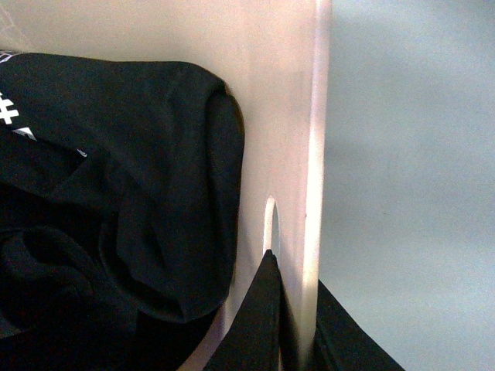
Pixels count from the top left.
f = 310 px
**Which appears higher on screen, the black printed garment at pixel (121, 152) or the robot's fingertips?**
the black printed garment at pixel (121, 152)

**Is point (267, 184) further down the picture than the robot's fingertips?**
no

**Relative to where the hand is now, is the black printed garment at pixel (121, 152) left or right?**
left

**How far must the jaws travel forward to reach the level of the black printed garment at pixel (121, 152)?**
11.5 cm

